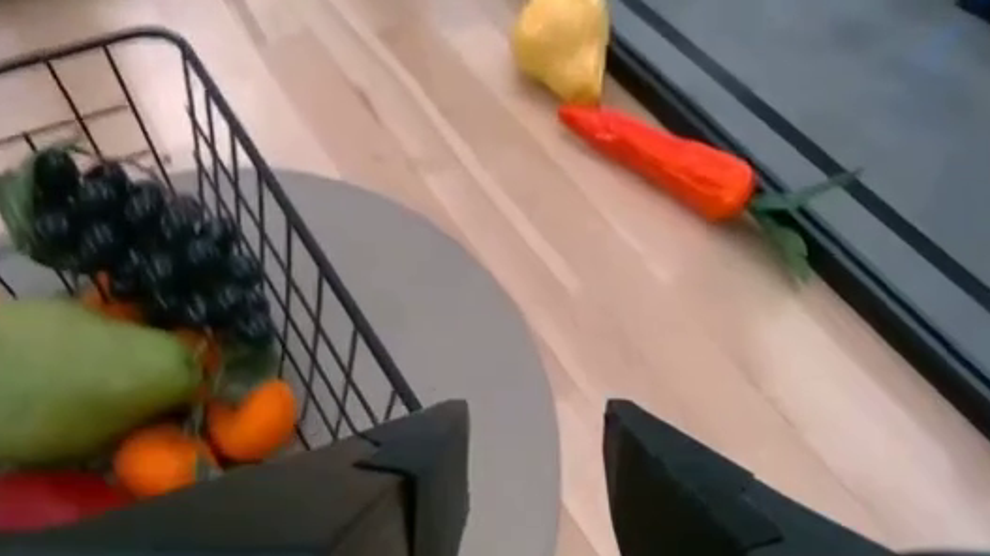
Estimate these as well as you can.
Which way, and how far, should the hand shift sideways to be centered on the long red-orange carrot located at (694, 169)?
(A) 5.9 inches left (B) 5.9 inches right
(B)
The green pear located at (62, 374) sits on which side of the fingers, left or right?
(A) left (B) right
(A)
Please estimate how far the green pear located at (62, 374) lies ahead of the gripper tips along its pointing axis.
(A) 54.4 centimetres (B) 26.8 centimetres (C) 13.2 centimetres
(C)
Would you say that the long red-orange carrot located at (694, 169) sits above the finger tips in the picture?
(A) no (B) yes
(B)
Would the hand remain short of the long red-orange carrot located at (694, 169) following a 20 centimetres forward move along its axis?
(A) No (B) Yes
(B)
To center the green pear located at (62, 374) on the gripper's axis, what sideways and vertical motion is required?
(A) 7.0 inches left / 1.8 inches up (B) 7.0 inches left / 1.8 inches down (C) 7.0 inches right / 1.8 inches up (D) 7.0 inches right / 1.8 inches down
(B)
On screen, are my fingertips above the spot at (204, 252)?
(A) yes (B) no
(B)
